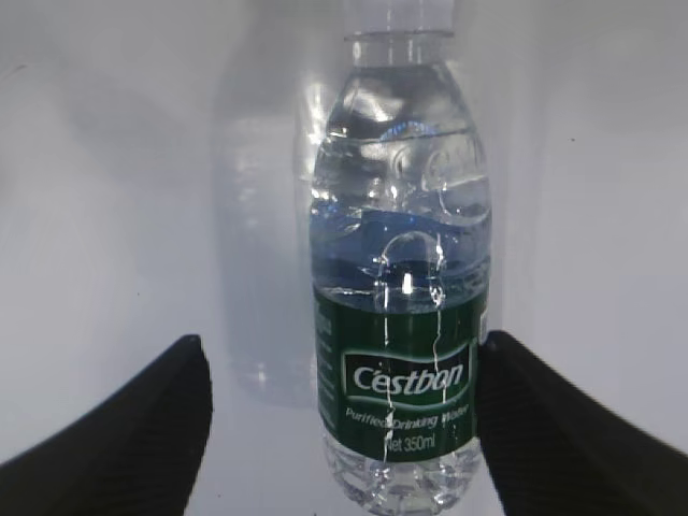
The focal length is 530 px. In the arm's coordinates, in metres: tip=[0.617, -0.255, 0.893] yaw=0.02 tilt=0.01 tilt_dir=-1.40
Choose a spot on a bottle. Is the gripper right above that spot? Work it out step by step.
Bottle: at (398, 321)
Spot straight below the gripper: (339, 266)
Error right in the picture ≈ 0.018 m
Error up in the picture ≈ -0.015 m
Picture right, in the arm's axes = (cos(yaw), sin(yaw)) = (cos(0.02), sin(0.02)) = (1.000, 0.020)
Picture up, in the arm's axes = (-sin(yaw), cos(yaw)) = (-0.020, 1.000)
Move = error right · picture right + error up · picture up = 0.018 · (1.000, 0.020) + (-0.015) · (-0.020, 1.000) = (0.018, -0.015) m
New position = tip + move = (0.617, -0.255) + (0.018, -0.015) = (0.635, -0.270) m
Distance to move = √(0.018² + (-0.015)²) = 0.023 m
Lined up (within 0.02 m)? 0.023 ≥ 0.02, so no
